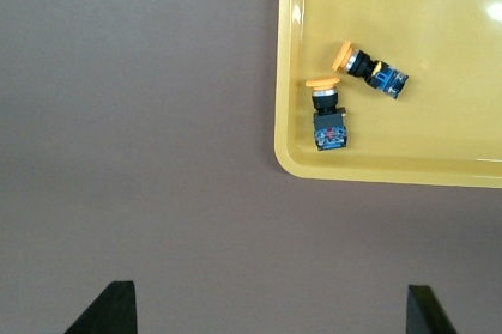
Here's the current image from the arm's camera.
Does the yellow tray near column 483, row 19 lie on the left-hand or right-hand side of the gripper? Right
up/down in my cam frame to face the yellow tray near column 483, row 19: Up
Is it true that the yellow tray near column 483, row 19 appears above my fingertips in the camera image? Yes
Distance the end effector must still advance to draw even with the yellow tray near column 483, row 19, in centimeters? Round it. About 37 cm
